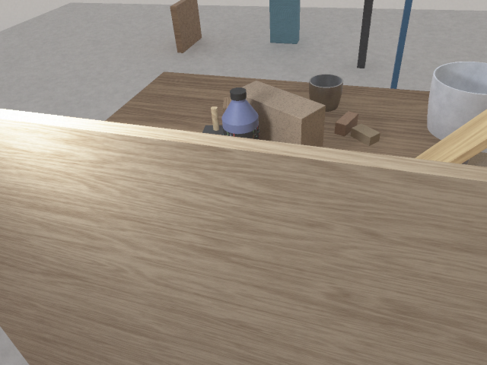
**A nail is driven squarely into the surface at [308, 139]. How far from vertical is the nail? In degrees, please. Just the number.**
90

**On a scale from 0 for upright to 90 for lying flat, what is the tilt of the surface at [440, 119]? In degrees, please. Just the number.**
7

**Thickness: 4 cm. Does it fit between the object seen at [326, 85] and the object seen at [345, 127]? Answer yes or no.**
yes

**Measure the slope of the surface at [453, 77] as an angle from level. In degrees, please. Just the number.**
87

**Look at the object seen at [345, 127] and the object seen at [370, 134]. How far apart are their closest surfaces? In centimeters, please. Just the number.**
1

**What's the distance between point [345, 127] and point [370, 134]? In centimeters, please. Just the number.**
6

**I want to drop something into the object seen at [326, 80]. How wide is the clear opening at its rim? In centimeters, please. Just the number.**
8

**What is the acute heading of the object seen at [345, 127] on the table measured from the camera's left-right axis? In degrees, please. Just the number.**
52

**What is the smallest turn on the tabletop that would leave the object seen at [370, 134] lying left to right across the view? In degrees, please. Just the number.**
56

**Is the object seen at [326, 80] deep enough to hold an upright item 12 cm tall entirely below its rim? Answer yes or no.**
no

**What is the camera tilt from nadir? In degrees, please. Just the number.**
53

